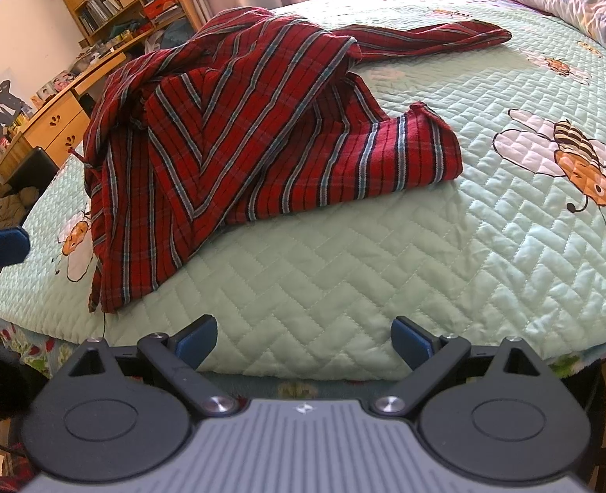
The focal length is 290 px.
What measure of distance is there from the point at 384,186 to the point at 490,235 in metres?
0.085

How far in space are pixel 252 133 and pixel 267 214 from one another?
0.066 m

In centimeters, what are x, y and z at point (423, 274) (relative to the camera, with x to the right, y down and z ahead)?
(7.6, 1.7, 17.4)

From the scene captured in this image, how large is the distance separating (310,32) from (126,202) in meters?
0.220

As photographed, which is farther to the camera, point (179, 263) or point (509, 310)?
point (179, 263)

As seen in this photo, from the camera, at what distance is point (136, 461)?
32 millimetres

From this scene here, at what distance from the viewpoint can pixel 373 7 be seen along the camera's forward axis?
0.712m

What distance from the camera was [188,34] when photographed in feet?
5.868

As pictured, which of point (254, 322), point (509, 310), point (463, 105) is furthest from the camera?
point (463, 105)

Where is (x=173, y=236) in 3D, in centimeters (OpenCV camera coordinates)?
(-11.0, -0.8, 23.1)

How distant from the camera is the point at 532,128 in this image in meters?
0.211

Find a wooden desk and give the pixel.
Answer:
[55, 119]

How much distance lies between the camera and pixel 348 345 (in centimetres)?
16.3

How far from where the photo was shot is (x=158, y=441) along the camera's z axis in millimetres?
37

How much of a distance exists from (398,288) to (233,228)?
0.144 meters

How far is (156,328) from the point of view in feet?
0.674

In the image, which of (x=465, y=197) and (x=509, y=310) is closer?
(x=509, y=310)

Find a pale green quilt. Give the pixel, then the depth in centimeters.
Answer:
[344, 268], 19.3 centimeters

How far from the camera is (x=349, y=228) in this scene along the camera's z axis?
210 mm
